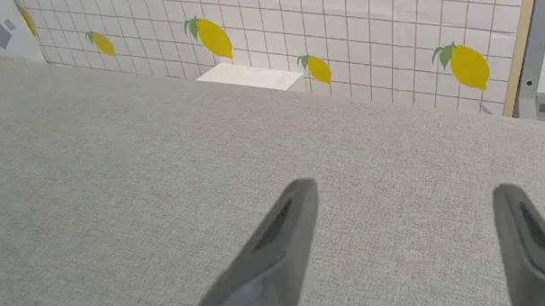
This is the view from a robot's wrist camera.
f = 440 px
(1) Which is at a greater distance from the camera, the point at (322, 2) or the point at (18, 216)?
[a] the point at (18, 216)
[b] the point at (322, 2)
Solution: b
(2) distance the point at (18, 216) and the point at (14, 193)
[a] 0.029m
[b] 0.061m
Solution: a
(3) Is the point at (18, 88) at a shallower depth than the point at (378, 28)?
[a] Yes
[b] No
Solution: a
